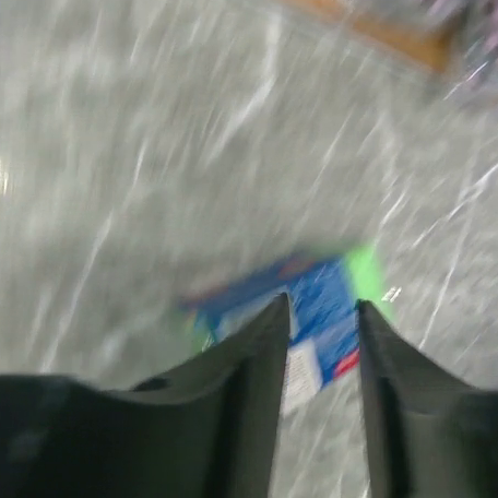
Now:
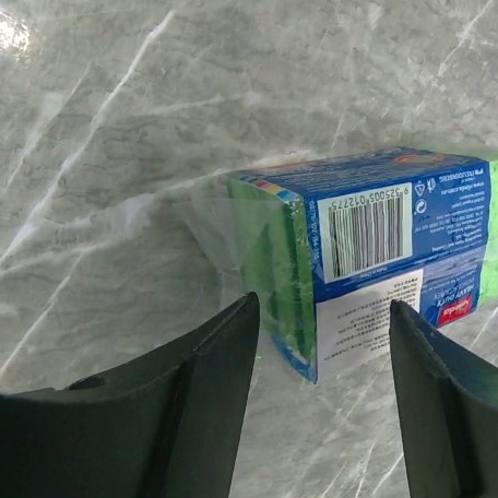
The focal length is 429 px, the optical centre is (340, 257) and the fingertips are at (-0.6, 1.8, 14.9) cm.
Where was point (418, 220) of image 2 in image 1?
[297, 311]
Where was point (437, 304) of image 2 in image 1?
[331, 362]
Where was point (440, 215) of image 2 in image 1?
[315, 303]
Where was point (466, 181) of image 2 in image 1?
[329, 275]
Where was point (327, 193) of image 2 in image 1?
[229, 307]
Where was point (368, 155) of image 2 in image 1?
[266, 269]
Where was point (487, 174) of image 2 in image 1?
[344, 264]
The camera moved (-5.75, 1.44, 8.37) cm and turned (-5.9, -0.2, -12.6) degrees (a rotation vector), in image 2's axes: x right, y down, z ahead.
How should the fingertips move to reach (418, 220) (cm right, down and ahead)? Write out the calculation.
Match in image 1: (297, 311)
Lens distortion: small
With the camera's turn undone = (297, 311) rotated by (5.9, 0.2, 12.6) degrees = (293, 256)
Disparity in x = 293 - 418 = -125 px
Pixels from centre = 293 - 340 = -47 px
Depth = (focal length * move right - pixels from centre * move ahead) / disparity = (429 * (-5.75) - (-47) * 8.37) / (-125) = (-2466.75 - (-393.39)) / (-125) = -2073.36 / (-125) = 16.6 cm
Right of the camera = (x - centre x) * depth / focal length = (418 - 340) * 16.6 / 429 = 3.0 cm
Down from the camera = (y - centre y) * depth / focal length = (220 - 257) * 16.6 / 429 = -1.4 cm
From the fingertips = (right, down, depth) - fingertips = (3.0, -1.4, 16.6) - (-0.6, 1.8, 14.9) = (3.6, -3.2, 1.7) cm
Between the fingers? no
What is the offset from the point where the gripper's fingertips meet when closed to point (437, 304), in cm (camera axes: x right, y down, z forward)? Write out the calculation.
Match in image 1: (331, 362)
Lens distortion: small
With the camera's turn undone = (331, 362) rotated by (5.9, 0.2, 12.6) degrees = (315, 312)
Disparity in x = 315 - 437 = -122 px
Pixels from centre = 315 - 340 = -25 px
Depth = (focal length * move right - pixels from centre * move ahead) / disparity = (429 * (-5.75) - (-25) * 8.37) / (-122) = (-2466.75 - (-209.25)) / (-122) = -2257.5 / (-122) = 18.5 cm
Right of the camera = (x - centre x) * depth / focal length = (437 - 340) * 18.5 / 429 = 4.2 cm
Down from the camera = (y - centre y) * depth / focal length = (304 - 257) * 18.5 / 429 = 2.0 cm
From the fingertips = (right, down, depth) - fingertips = (4.2, 2.0, 18.5) - (-0.6, 1.8, 14.9) = (4.8, 0.2, 3.6) cm
Between the fingers? no
